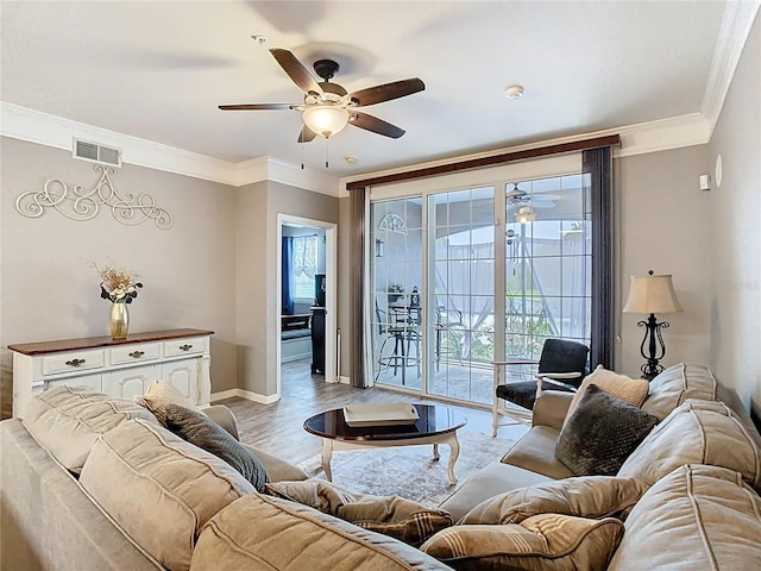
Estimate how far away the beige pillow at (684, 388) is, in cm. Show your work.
Endpoints: (641, 407), (716, 380)
Real span ≈ 37.3 cm
Span in the image = √((716 − 641)² + (407 − 380)²) = 80 px
Focal length ≈ 420 px
Distance from the camera = focal length × real span / span in the image = 420 × 37.3 / 80 = 195.8 cm
